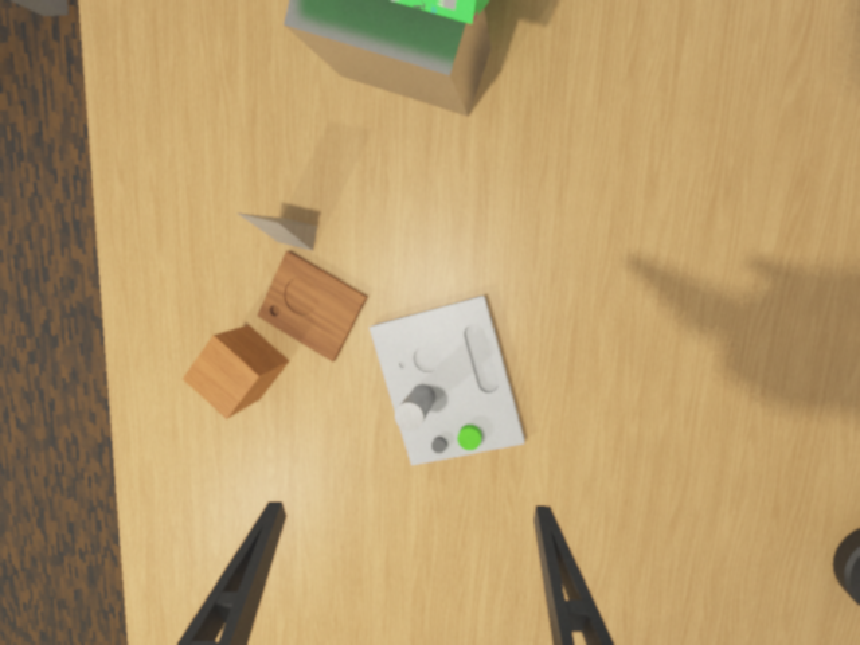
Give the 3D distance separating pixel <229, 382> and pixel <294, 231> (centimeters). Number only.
16.9
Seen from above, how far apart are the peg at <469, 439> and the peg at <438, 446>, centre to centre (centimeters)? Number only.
3.5
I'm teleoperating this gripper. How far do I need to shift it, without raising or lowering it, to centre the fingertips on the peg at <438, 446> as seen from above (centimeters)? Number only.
15.6
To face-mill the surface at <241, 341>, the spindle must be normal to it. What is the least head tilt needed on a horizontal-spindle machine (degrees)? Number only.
0
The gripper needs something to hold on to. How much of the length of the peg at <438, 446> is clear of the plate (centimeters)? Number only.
0.8
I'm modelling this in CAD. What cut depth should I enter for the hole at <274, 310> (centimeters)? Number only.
0.8
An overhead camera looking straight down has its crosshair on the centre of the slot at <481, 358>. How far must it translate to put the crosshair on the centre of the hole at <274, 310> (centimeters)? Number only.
23.3
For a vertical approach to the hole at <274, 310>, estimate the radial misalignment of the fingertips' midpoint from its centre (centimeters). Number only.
24.5
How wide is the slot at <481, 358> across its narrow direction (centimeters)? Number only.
2.2
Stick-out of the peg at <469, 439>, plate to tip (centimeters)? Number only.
1.2
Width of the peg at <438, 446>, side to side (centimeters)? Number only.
1.6
